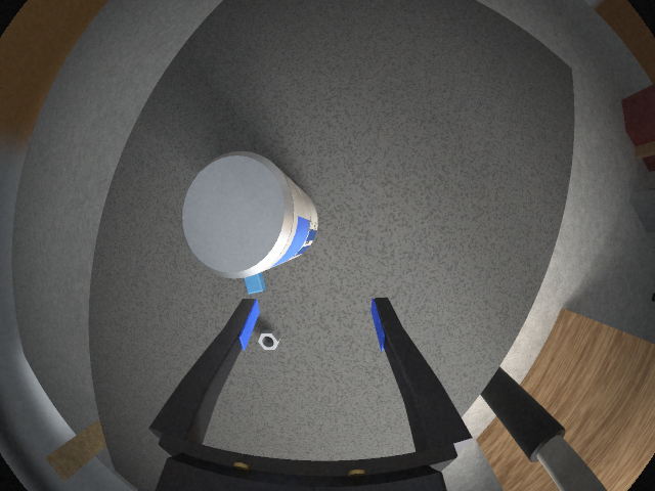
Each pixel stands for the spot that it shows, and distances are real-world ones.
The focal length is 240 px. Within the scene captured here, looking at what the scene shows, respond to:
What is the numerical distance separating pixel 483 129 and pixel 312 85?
0.198 metres

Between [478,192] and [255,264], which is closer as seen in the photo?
[255,264]

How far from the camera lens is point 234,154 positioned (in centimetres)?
12.3

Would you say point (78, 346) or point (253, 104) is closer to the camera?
point (253, 104)

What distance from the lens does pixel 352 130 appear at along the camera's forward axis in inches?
8.81

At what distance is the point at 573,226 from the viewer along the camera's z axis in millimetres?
795

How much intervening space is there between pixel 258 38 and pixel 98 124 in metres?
1.846

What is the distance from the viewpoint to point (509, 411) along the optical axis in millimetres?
319

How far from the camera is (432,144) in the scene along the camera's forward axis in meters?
0.217

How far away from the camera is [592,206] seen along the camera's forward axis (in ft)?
2.524

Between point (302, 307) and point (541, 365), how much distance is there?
1361 millimetres

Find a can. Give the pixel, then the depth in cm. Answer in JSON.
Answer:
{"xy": [246, 216], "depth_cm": 12.3}

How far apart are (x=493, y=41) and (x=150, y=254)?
559 mm

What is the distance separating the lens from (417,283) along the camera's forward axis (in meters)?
0.225

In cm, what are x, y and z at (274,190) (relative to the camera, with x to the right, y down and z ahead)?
(-2.7, -2.9, 12.2)

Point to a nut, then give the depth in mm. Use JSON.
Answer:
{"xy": [266, 343], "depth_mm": 237}

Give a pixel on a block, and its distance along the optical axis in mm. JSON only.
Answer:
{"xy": [255, 283], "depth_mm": 226}

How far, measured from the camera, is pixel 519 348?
0.851 m

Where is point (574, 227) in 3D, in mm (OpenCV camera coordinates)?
(1308, -95, 794)

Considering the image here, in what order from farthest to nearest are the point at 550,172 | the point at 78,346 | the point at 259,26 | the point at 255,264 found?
the point at 78,346 > the point at 259,26 > the point at 550,172 > the point at 255,264
